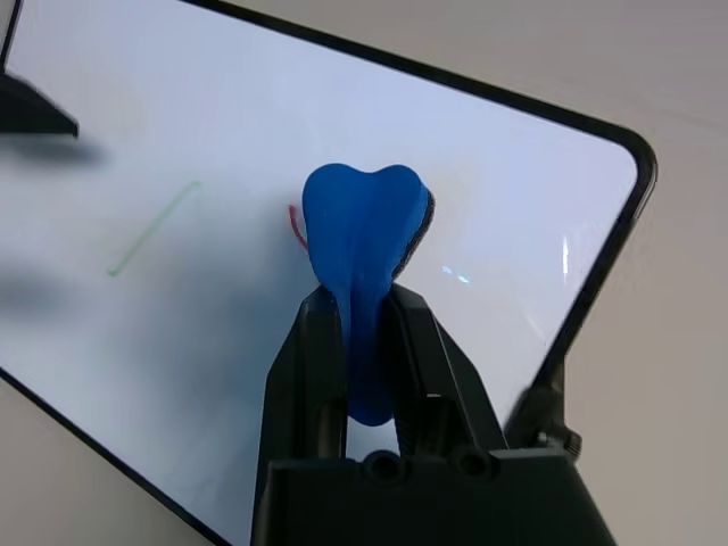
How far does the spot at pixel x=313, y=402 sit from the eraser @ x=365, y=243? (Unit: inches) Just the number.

1.9

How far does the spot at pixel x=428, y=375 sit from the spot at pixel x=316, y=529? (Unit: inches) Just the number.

1.6

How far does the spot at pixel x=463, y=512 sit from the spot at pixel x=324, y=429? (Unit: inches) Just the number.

1.2

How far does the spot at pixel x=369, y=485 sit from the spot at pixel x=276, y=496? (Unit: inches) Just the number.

0.5

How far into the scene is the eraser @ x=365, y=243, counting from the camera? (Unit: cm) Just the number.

11.9

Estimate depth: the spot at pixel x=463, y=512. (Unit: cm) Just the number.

6.1

